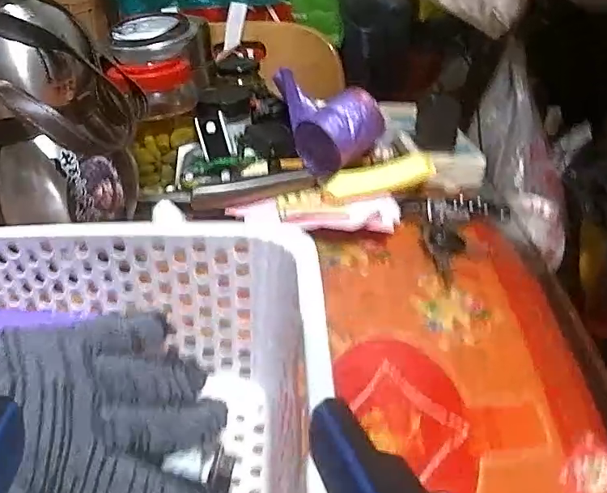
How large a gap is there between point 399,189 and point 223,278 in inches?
11.42

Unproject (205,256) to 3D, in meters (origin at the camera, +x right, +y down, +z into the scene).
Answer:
(-0.054, 0.005, 0.269)

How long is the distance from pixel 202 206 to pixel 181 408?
25.4 cm

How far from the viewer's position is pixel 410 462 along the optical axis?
28.6cm

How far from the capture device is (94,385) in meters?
0.215

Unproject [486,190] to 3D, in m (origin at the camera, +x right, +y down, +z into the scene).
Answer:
(0.225, -0.067, 0.574)

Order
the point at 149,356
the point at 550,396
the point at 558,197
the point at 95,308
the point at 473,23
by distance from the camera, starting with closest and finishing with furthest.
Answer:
the point at 149,356 < the point at 95,308 < the point at 550,396 < the point at 473,23 < the point at 558,197

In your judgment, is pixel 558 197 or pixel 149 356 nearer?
pixel 149 356

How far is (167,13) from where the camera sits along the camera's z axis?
52.1 centimetres

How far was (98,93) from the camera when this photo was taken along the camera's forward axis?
0.335 meters

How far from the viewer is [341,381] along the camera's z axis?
33.7 centimetres

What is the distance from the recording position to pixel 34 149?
1.064 feet

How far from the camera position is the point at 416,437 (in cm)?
30.2

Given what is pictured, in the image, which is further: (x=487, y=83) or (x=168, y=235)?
(x=487, y=83)

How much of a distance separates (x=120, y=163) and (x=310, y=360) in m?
0.265

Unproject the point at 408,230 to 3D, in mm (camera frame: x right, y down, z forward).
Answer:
(107, -17, 494)

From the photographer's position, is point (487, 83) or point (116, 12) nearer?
point (487, 83)

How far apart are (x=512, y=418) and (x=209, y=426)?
216 millimetres

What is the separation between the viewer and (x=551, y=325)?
39.7 cm

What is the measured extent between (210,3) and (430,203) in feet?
2.034

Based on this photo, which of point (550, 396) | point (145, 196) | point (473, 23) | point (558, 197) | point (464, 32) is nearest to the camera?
point (550, 396)

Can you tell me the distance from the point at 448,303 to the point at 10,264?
33.7 cm

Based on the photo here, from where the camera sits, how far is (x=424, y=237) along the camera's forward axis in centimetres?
47.7
